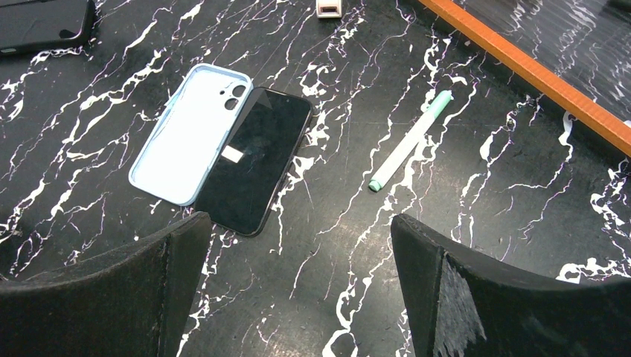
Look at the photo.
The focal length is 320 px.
[request] Give me the depth of the case seen at (x=178, y=155).
[reply] 12.8 inches.
[request] Sanity check: how long is the phone seen at (x=244, y=180) really?
[reply] 5.7 inches.
[request] What's the distance between the phone seen at (x=244, y=180) and the pale green marker seen at (x=382, y=176)?
[reply] 5.1 inches.
